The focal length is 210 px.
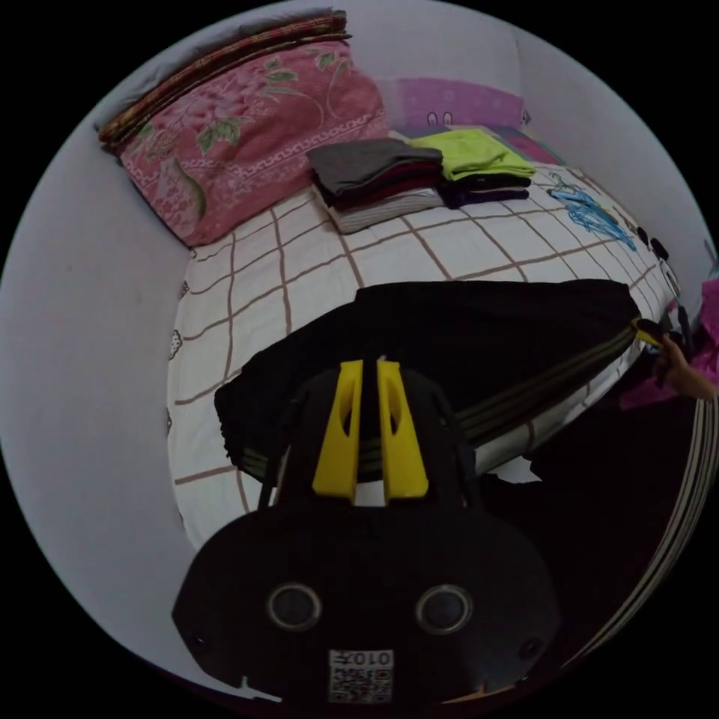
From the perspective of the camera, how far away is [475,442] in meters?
0.325

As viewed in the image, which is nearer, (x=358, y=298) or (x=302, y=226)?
(x=358, y=298)

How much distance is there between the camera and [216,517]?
363mm

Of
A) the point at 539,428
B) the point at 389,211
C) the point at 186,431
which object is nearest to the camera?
the point at 539,428

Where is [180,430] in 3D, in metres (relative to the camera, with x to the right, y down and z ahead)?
(-0.499, 0.172, 0.430)

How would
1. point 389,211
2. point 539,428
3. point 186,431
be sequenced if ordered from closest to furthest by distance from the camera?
point 539,428 → point 186,431 → point 389,211

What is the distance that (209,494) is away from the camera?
0.378 meters

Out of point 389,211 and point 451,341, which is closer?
point 451,341

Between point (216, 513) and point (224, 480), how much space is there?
9.7 centimetres

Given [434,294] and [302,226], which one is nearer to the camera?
[434,294]

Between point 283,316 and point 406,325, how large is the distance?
31.9 cm

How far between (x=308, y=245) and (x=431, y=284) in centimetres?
43.4

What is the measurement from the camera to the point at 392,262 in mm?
508

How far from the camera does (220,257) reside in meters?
0.701

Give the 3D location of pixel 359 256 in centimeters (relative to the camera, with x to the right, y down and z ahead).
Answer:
(-0.9, -30.8, 53.9)

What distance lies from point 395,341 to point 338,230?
0.473 metres

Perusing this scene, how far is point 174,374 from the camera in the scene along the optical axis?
0.489 m

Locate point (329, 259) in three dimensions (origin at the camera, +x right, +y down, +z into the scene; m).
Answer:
(-0.096, -0.311, 0.558)

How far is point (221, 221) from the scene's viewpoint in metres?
0.637

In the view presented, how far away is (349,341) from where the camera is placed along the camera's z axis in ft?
1.349

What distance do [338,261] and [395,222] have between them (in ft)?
0.763

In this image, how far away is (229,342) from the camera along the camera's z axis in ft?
1.747

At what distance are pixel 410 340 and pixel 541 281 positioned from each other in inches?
16.97
